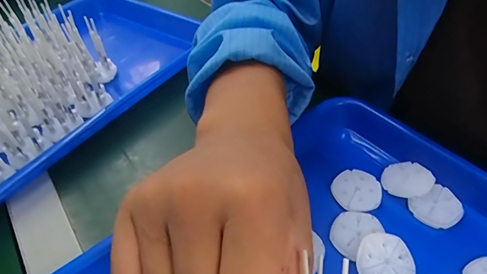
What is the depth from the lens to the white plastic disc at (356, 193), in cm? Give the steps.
Edges: (330, 189), (382, 189)
Actual size across the line of sight ~ 4.1 cm
Size in the image = 382 - 330 = 52 px
Focal length ~ 360 px
Depth = focal length * actual size / size in the image = 360 * 4.1 / 52 = 28.4 cm
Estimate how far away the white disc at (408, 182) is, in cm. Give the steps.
Edges: (380, 179), (435, 179)
Actual size across the line of sight ~ 4.4 cm
Size in the image = 435 - 380 = 55 px
Depth = focal length * actual size / size in the image = 360 * 4.4 / 55 = 28.8 cm
